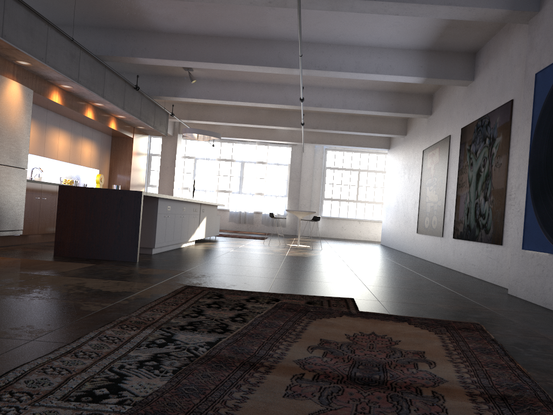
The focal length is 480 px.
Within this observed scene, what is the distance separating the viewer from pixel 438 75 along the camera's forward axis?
8696 millimetres

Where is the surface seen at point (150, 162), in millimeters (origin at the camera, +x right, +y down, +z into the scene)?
(-6238, -2342, 20359)

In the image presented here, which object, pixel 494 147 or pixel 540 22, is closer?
pixel 540 22

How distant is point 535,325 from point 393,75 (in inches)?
229

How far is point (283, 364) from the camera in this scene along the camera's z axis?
236cm

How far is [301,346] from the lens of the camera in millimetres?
2727

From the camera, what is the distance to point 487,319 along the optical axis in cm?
420

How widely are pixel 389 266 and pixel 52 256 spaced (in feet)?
18.1

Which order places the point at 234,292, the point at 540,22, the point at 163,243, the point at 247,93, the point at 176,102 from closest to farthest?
the point at 234,292 → the point at 540,22 → the point at 163,243 → the point at 247,93 → the point at 176,102

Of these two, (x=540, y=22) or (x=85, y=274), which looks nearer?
(x=85, y=274)

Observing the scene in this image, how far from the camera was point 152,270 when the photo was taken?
569 cm

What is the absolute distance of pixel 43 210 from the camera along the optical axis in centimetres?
814

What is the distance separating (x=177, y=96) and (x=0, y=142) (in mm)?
5437

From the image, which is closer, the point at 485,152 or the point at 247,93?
the point at 485,152

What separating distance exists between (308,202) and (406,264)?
10.9 metres

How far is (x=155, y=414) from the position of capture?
1692mm

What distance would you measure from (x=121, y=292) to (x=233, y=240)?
29.6 ft

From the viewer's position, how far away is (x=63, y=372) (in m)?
2.05

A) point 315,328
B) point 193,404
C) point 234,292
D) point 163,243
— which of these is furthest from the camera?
point 163,243

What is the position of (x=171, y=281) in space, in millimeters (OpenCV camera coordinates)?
(-1313, 662, 5008)

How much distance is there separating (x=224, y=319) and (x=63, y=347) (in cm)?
116

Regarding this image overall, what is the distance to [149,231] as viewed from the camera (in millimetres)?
7571

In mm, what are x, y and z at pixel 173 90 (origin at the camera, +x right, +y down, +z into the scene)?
(-3019, -3118, 11705)
